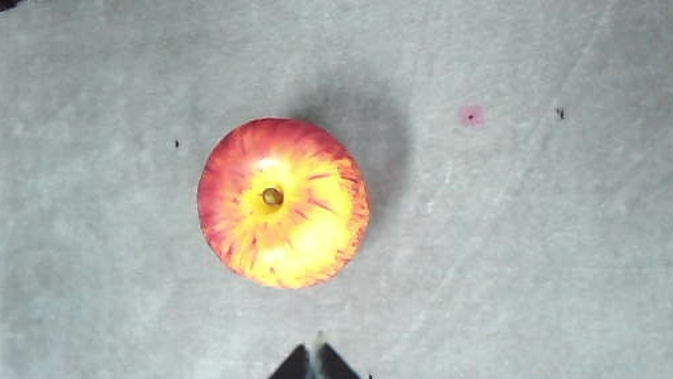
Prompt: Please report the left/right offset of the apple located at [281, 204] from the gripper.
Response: Left: 14 millimeters

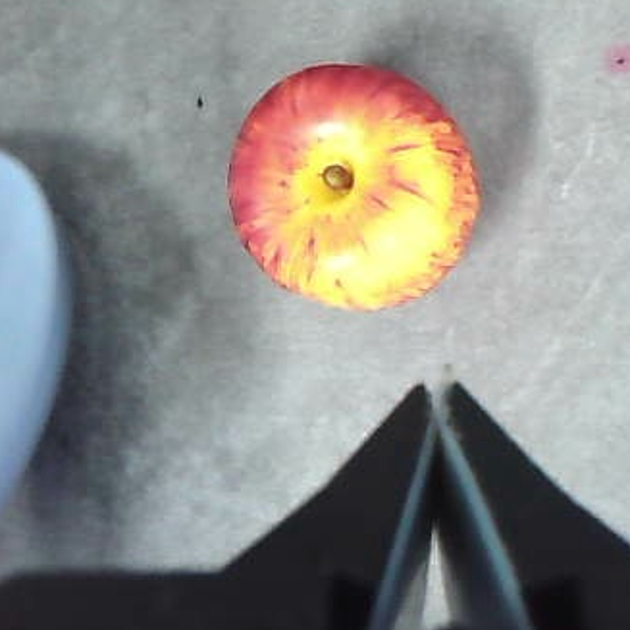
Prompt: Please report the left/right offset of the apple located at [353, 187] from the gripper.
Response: Left: 25 millimeters

